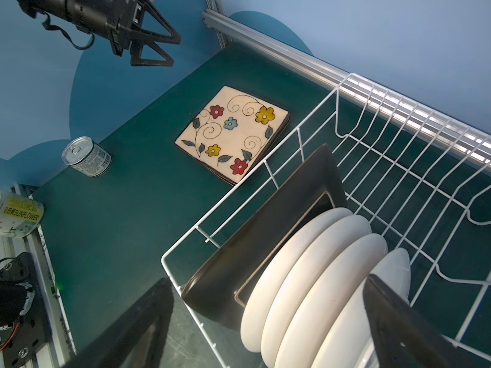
Prompt: how much left or right till im lined up with the plate located at (268, 284)
In inches, please.
Response: Roughly 0.3 inches right.

Prompt: Would the plate located at (268, 284) remain out ahead of the end effector after it moves 2 inches forward?
Response: Yes

